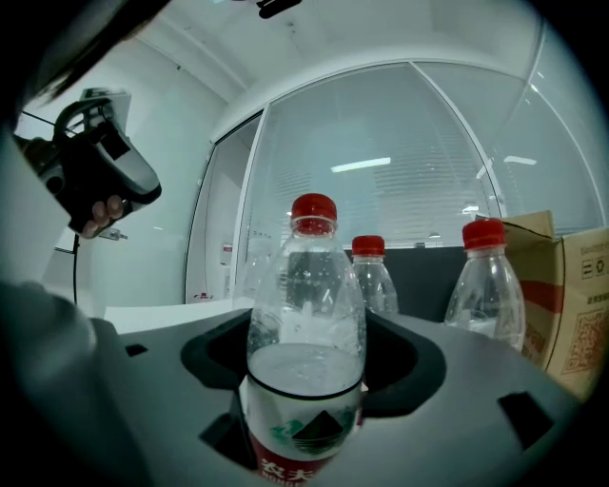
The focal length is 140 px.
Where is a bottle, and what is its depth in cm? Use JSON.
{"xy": [375, 282], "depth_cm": 12.3}
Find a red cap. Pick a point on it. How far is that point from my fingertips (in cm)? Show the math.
Where the fingertips would meet: at (297, 305), depth ≈ 10.7 cm
Red cap: at (366, 243), depth ≈ 12.5 cm
Ahead = object depth - fingertip depth = 12.5 - 10.7 = 1.8 cm
Right of the fingertips ≈ 6.3 cm
Down from the fingertips ≈ -4.8 cm
Distance = √(ahead² + right² + down²) = √(1.8² + 6.3² + (-4.8)²) = 8.1 cm
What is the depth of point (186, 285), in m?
1.209
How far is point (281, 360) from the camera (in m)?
0.061
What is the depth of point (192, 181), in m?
1.294
